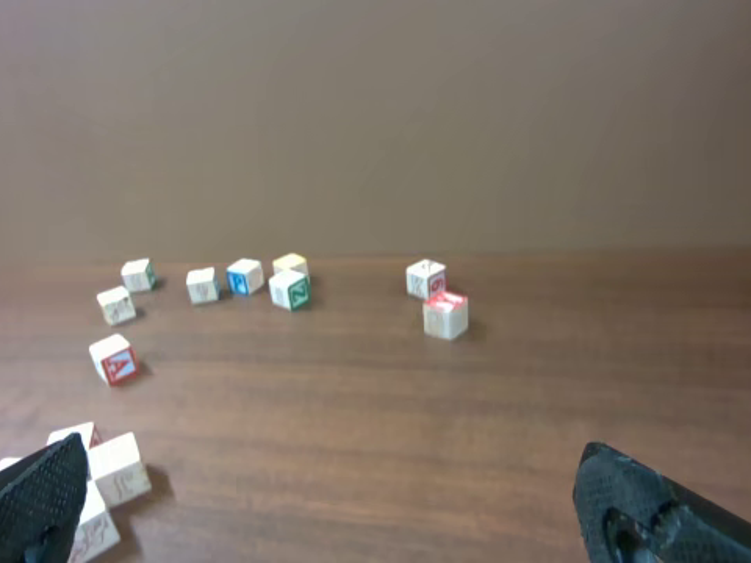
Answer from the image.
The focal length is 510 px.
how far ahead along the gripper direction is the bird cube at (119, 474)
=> 0.168 m
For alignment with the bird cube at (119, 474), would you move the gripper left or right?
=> left
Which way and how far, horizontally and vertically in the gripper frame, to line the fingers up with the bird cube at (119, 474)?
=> left by 0.136 m, down by 0.175 m
